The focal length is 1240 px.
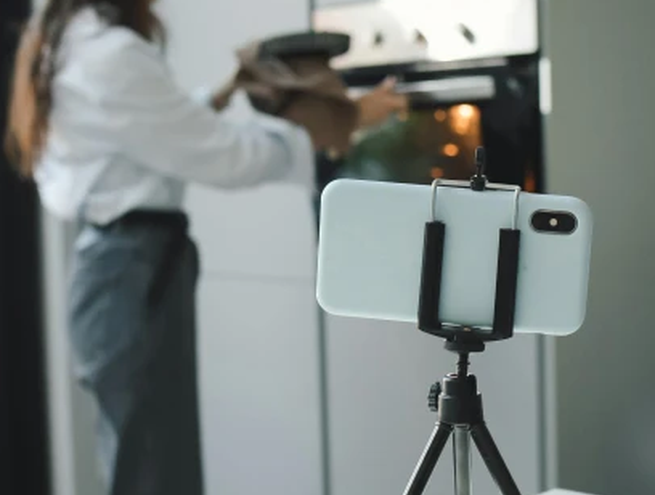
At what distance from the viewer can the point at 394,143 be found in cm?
253

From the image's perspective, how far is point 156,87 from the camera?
2199mm

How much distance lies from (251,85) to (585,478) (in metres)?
0.98

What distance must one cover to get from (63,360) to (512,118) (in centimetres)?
161

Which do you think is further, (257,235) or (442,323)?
(257,235)

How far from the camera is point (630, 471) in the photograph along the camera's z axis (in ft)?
7.97

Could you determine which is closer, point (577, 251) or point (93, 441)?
point (577, 251)

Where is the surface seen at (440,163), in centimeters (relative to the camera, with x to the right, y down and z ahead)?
(23, -17, 246)

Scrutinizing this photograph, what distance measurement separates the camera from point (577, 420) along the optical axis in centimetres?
233

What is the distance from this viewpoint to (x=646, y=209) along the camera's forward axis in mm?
2458

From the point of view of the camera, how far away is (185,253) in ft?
7.63

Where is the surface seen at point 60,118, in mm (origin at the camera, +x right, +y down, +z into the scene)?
(-481, -233, 2267)

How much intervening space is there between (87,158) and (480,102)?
2.42ft

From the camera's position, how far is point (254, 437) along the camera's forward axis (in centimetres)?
282

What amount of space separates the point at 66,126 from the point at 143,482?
25.9 inches

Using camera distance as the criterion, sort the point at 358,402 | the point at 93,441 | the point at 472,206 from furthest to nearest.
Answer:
the point at 93,441
the point at 358,402
the point at 472,206

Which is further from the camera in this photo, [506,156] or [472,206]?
[506,156]

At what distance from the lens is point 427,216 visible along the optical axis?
30.1 inches

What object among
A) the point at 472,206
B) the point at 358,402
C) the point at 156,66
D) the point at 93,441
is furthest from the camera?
the point at 93,441

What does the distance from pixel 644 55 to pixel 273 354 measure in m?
1.02

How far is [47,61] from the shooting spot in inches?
88.8

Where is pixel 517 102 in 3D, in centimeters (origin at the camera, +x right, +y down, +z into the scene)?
(35, -27, 229)

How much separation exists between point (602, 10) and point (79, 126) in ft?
3.28
